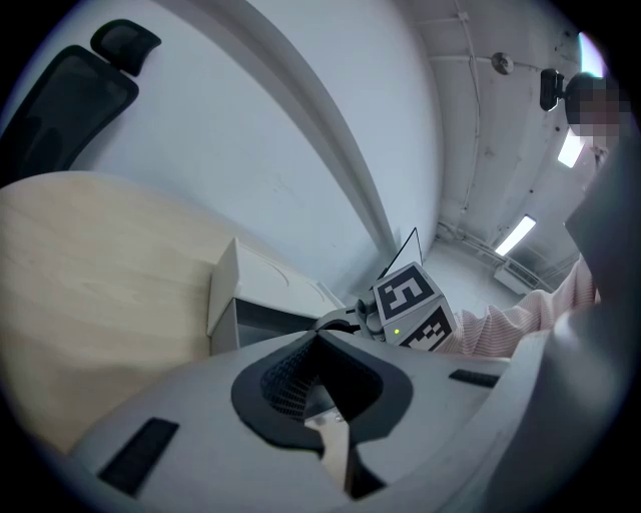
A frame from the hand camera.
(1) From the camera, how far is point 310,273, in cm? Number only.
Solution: 120.1
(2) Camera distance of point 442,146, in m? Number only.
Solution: 1.386
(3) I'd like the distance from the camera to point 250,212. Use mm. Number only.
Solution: 702
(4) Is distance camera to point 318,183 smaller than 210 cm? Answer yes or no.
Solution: Yes.
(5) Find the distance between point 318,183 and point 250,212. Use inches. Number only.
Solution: 16.9
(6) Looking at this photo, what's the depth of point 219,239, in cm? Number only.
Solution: 39.7
